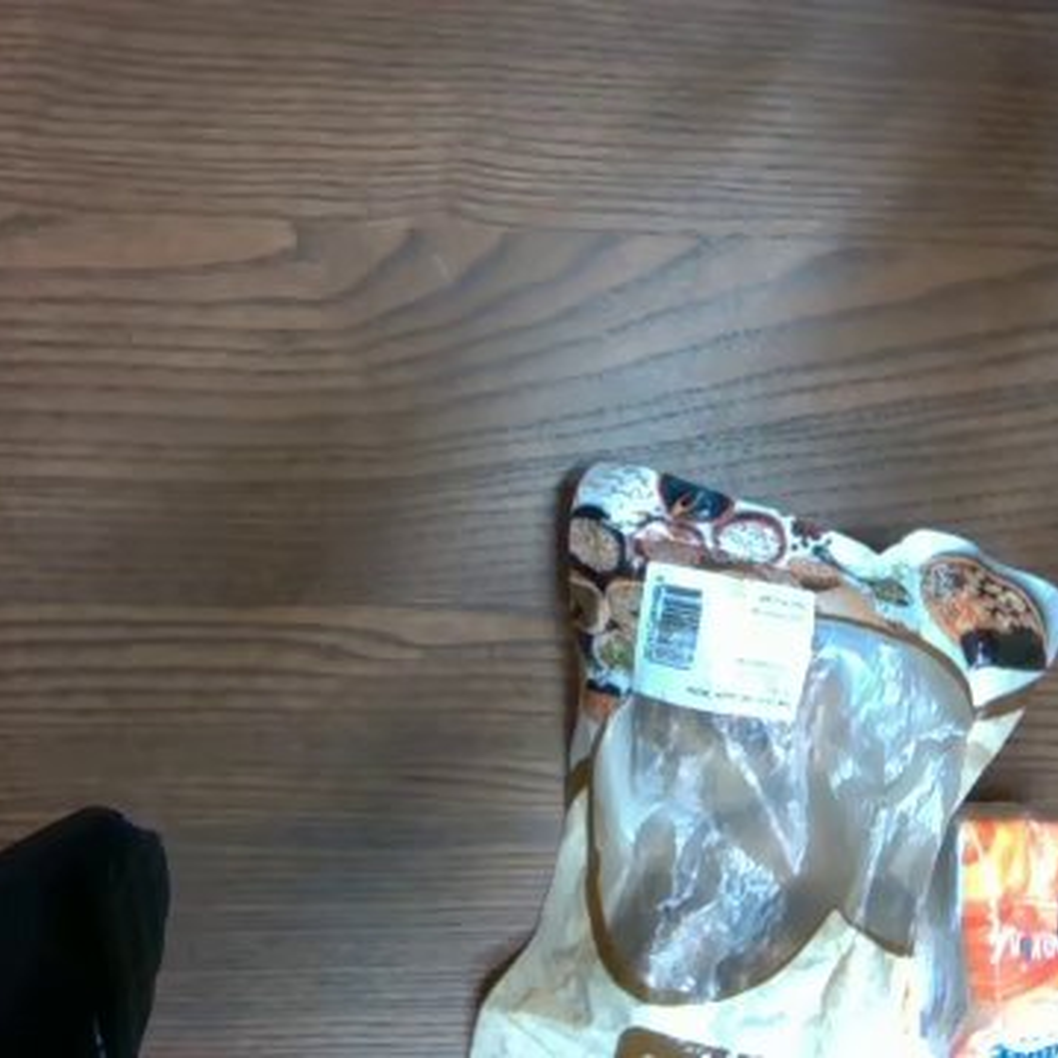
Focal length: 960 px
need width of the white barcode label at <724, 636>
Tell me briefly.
4.9 cm or so.
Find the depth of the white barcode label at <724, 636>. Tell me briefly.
Estimated at 27.1 cm.
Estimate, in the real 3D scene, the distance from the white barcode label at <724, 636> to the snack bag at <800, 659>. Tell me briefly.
Estimated: 2.3 cm.
